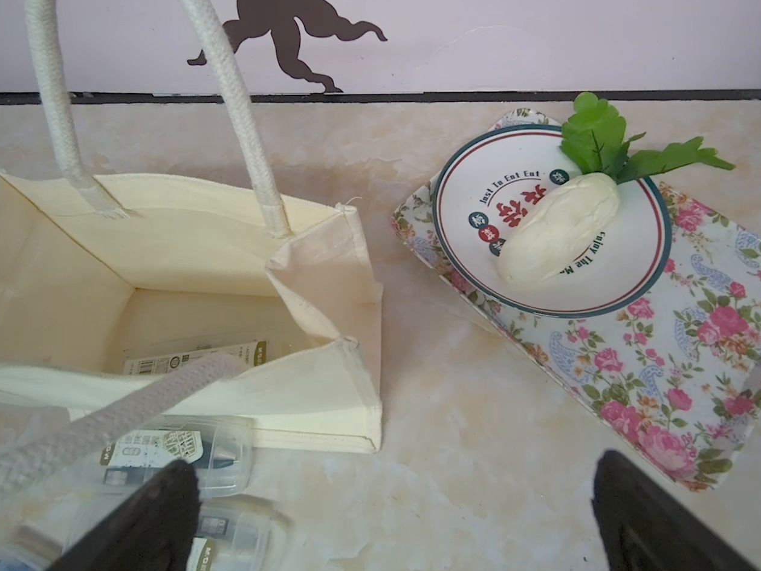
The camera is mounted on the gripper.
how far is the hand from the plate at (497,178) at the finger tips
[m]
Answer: Around 0.343 meters
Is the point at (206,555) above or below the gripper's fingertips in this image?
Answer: Below
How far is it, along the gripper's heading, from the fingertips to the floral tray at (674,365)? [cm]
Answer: Around 17.9 centimeters
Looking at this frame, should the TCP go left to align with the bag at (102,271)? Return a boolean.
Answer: True
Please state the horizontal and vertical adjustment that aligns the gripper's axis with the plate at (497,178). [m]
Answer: 0.097 meters right, then 0.033 meters down
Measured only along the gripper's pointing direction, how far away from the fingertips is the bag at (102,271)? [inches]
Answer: Around 8.3 inches
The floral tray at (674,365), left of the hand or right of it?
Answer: Right
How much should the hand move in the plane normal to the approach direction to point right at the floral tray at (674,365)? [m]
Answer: 0.210 meters right, then 0.124 meters down
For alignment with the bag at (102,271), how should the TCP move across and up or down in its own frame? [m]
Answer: 0.231 meters left, then 0.068 meters down
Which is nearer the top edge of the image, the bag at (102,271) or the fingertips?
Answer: The bag at (102,271)
